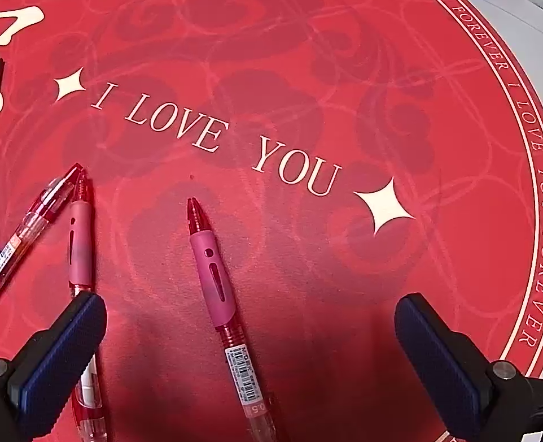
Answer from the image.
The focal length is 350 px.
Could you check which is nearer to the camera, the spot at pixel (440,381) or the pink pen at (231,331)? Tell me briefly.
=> The spot at pixel (440,381) is nearer.
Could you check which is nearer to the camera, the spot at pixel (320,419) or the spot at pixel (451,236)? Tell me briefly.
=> The spot at pixel (320,419) is nearer.
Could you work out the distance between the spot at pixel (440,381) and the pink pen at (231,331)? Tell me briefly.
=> 8.1 centimeters or so.
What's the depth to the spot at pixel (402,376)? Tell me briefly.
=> About 13.4 centimeters from the camera.
